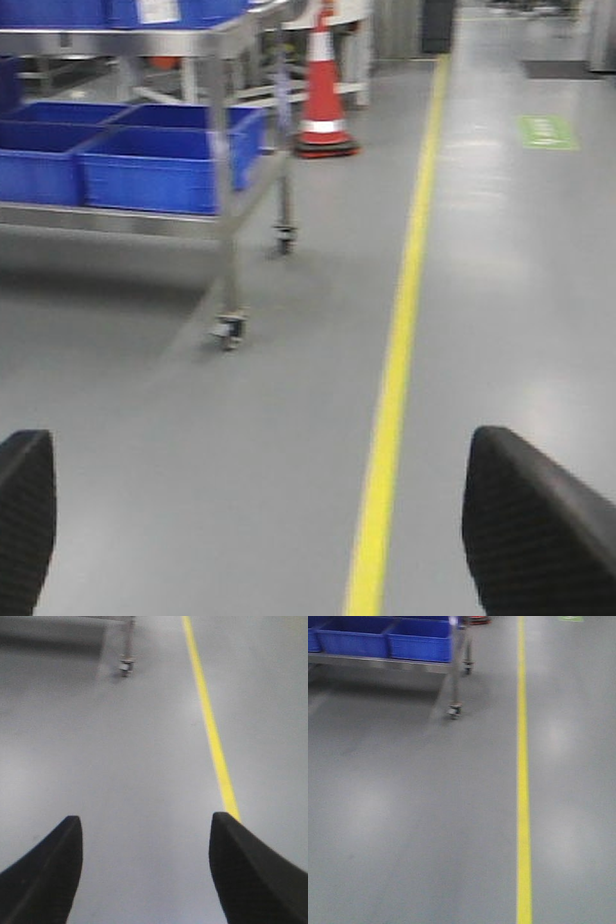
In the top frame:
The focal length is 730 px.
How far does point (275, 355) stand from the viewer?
219.6 centimetres

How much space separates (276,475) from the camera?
1710 mm

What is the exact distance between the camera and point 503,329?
2300mm

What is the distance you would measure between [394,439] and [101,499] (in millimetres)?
717

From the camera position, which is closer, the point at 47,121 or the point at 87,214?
the point at 87,214

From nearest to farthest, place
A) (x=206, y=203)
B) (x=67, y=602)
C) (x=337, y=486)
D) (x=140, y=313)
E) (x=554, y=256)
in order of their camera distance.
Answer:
(x=67, y=602)
(x=337, y=486)
(x=206, y=203)
(x=140, y=313)
(x=554, y=256)

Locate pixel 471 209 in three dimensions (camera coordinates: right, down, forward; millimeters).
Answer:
(711, -430, 3240)

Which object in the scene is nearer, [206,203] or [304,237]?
[206,203]

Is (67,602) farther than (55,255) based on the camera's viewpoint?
No

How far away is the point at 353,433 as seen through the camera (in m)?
1.855

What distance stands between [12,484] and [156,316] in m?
2.330

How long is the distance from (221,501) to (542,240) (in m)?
1.839

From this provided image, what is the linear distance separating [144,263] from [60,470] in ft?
4.872

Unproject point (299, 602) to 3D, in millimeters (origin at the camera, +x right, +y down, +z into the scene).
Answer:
(-16, 549, 1374)

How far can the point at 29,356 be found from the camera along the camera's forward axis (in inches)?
85.05

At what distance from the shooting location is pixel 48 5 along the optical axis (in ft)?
5.952

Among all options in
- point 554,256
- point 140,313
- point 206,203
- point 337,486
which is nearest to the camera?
point 337,486

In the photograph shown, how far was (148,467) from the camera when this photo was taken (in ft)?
5.662

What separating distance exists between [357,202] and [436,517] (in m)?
2.008

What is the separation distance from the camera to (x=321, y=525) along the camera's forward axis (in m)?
1.567

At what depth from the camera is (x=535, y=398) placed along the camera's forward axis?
1.970 metres

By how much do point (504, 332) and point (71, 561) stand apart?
1.467 metres

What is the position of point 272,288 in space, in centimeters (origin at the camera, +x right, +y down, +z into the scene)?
(-13.1, -7.0, 261.2)
